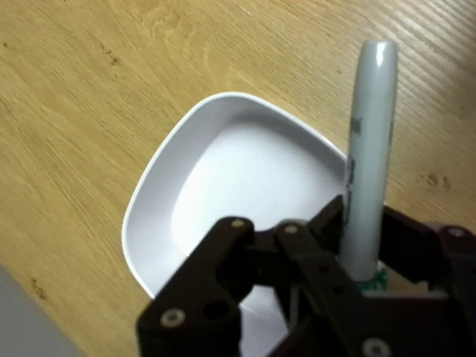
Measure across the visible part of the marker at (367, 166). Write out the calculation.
Actual size ≈ 1.5 cm
Opposite edges: (346, 165), (388, 167)
Size in pixels = √((388 - 346)² + (167 - 165)²) = 42 px
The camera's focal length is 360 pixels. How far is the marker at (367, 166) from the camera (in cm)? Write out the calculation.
Depth = focal length · actual size / size in pixels = 360 · 1.5 / 42 = 12.9 cm
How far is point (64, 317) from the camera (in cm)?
39.1
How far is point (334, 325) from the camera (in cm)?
7.7
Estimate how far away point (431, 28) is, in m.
0.272
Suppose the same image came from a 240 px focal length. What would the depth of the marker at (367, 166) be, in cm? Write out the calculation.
Depth = focal length · actual size / size in pixels = 240 · 1.5 / 42 = 8.6 cm
